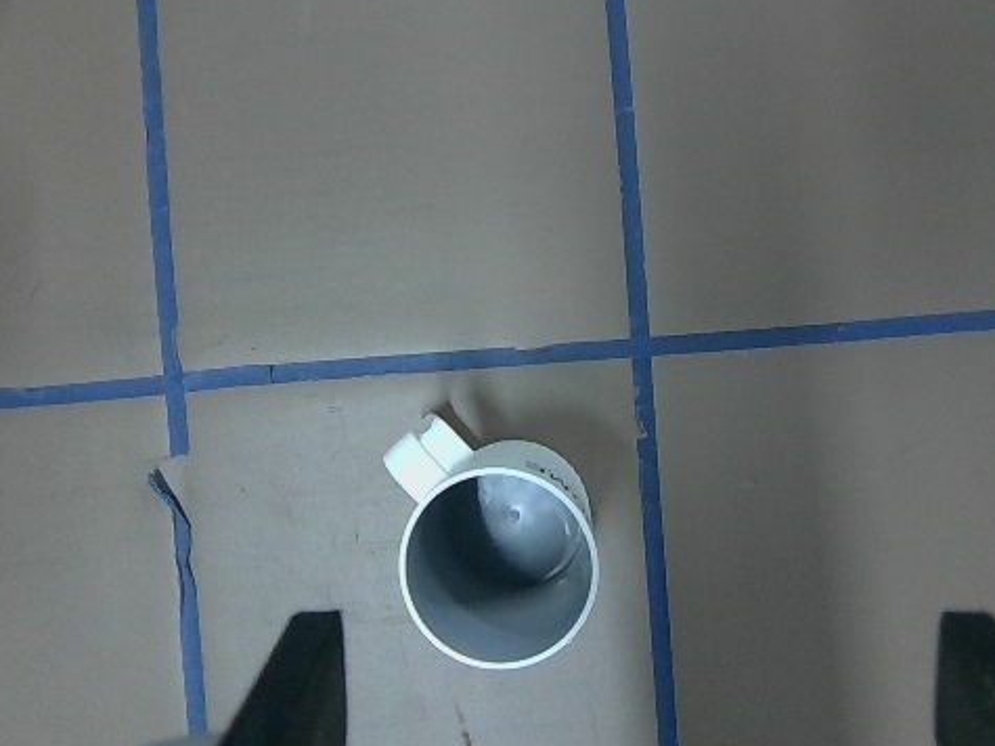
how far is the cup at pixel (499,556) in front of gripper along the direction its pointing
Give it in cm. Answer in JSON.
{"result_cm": 32.6}

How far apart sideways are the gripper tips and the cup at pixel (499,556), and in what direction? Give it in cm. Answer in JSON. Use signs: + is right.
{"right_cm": -4.5}

